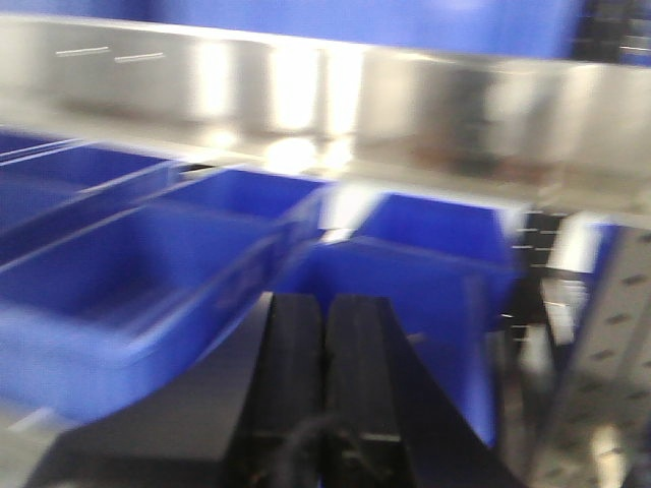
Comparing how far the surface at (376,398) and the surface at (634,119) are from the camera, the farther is the surface at (634,119).
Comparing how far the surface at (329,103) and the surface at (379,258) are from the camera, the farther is the surface at (379,258).
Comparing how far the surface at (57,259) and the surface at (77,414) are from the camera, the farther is the surface at (57,259).
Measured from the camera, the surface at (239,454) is 0.07 m away.
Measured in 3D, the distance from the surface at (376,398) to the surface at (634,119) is 0.33 m.
